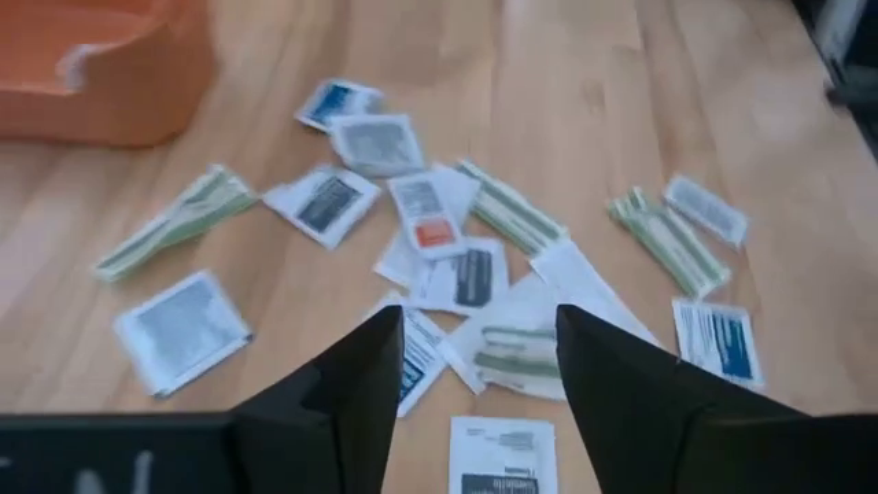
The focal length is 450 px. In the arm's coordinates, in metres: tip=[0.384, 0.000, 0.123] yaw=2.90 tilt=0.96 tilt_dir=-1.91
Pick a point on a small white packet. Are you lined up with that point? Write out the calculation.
Small white packet: at (327, 199)
Spot straight below the gripper: (430, 439)
Error right in the image ≈ -0.065 m
Error up in the image ≈ 0.131 m
Image right, in the arm's axes = (cos(yaw), sin(yaw)) = (cos(2.90), sin(2.90)) = (-0.971, 0.239)
Image up, in the arm's axes = (-sin(yaw), cos(yaw)) = (-0.239, -0.971)
Move = error right × image right + error up × image up = -0.065 × (-0.971, 0.239) + 0.131 × (-0.239, -0.971) = (0.032, -0.143) m
Target = tip + move = (0.384, 0.000) + (0.032, -0.143) = (0.416, -0.143) m
Length of the move = √(0.032² + (-0.143)²) = 0.147 m
Lined up (within 0.02 m)? 0.147 ≥ 0.02, so no
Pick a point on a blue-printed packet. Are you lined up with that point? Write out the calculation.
Blue-printed packet: at (343, 96)
Spot straight below the gripper: (430, 439)
Error right in the image ≈ -0.067 m
Error up in the image ≈ 0.221 m
Image right, in the arm's axes = (cos(yaw), sin(yaw)) = (cos(2.90), sin(2.90)) = (-0.971, 0.239)
Image up, in the arm's axes = (-sin(yaw), cos(yaw)) = (-0.239, -0.971)
Move = error right × image right + error up × image up = -0.067 × (-0.971, 0.239) + 0.221 × (-0.239, -0.971) = (0.012, -0.231) m
Target = tip + move = (0.384, 0.000) + (0.012, -0.231) = (0.396, -0.231) m
Length of the move = √(0.012² + (-0.231)²) = 0.231 m
Lined up (within 0.02 m)? 0.231 ≥ 0.02, so no
